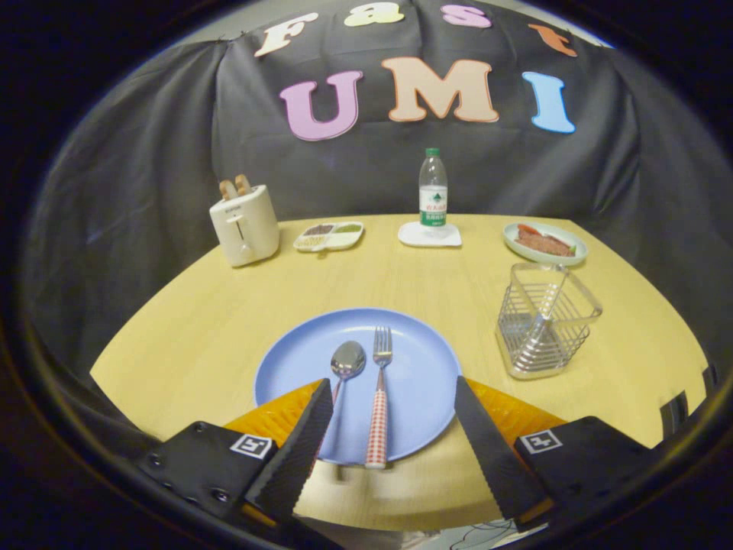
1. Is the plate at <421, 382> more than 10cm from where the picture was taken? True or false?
true
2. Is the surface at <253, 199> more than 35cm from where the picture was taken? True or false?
true
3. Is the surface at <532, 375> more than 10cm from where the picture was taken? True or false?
true
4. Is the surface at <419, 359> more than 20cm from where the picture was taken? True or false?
true
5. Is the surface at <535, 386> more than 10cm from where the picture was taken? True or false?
true
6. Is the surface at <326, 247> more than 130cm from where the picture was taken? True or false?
false
